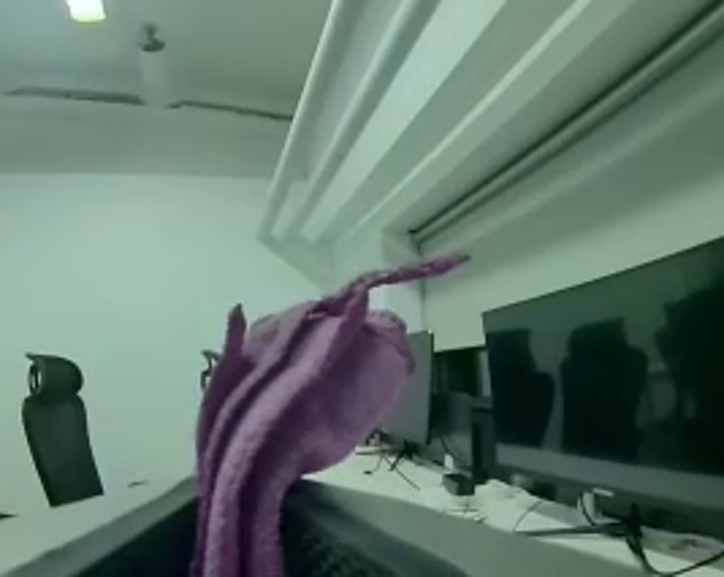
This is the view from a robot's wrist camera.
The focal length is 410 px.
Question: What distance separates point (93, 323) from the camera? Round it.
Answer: 2.1 m.

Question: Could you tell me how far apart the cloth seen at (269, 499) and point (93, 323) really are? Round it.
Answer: 2.6 m.

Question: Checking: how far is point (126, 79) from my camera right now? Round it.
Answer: 2.6 m.

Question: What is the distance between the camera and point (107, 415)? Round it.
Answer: 2.0 m.

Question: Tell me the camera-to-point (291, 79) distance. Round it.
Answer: 2.9 m.

